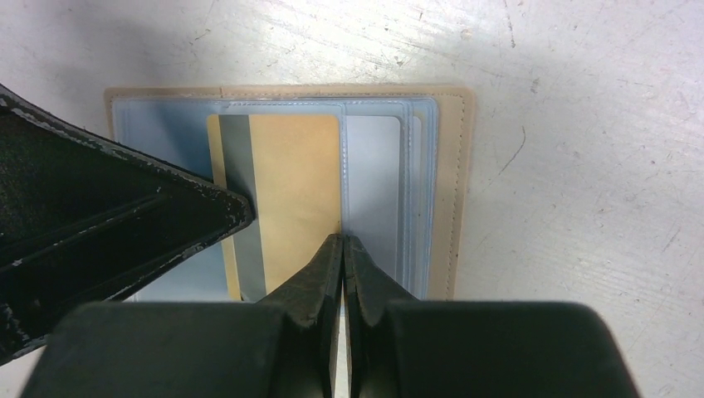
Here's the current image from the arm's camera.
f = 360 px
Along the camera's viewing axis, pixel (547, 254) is 14.8cm out.
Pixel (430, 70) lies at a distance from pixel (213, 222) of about 10.1cm.
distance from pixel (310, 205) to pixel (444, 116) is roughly 6.5cm
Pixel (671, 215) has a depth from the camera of 13.4cm.
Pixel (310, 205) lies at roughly 15.3cm from the camera.
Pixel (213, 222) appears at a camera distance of 13.9cm.
